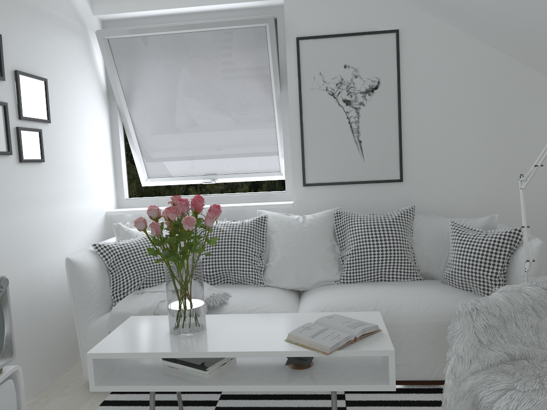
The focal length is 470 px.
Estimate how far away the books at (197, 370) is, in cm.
206.4
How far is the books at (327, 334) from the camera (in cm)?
193.8
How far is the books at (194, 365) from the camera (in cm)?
206.6
